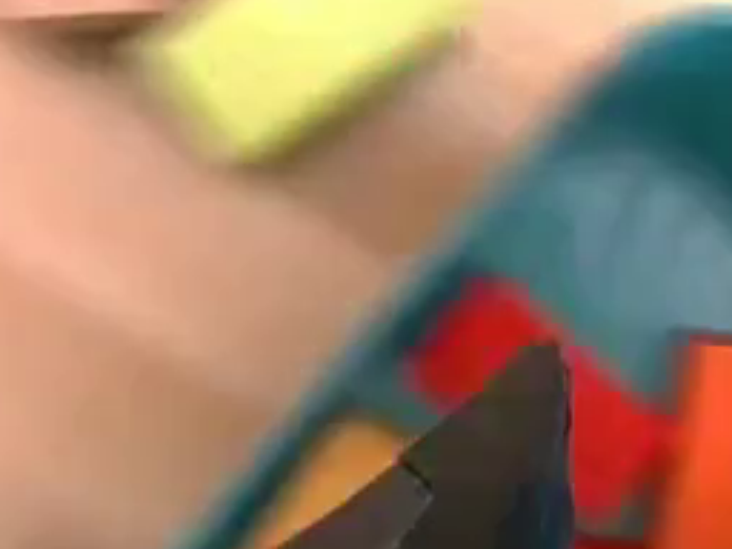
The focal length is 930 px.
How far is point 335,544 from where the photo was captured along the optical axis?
0.213ft

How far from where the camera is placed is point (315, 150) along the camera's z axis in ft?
0.735

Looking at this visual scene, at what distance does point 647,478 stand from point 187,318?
0.380 ft

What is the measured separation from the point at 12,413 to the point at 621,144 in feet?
0.499

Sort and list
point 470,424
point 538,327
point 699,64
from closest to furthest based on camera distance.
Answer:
1. point 470,424
2. point 699,64
3. point 538,327

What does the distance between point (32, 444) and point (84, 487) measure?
0.015 meters

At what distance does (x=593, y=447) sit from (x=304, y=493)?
0.066 meters

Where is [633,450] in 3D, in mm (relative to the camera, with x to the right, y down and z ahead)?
(64, 42, 216)

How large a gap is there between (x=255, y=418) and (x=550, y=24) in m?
0.118

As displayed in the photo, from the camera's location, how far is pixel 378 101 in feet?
0.730

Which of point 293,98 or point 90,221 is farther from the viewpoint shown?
point 90,221

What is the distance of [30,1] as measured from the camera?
193mm

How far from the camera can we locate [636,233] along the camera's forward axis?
22.3cm

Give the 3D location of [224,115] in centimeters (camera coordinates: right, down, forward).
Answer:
(-2.7, -3.2, 19.4)

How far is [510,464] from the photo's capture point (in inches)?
2.95

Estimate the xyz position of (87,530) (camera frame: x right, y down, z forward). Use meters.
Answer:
(-0.061, 0.058, 0.235)

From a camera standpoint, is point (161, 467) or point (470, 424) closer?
point (470, 424)

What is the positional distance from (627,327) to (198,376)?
10.3cm

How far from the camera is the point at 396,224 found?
0.227 metres

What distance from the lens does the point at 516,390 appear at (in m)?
0.092

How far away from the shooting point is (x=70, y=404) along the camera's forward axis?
23.1 cm

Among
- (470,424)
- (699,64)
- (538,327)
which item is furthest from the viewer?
(538,327)

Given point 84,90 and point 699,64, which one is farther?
point 84,90
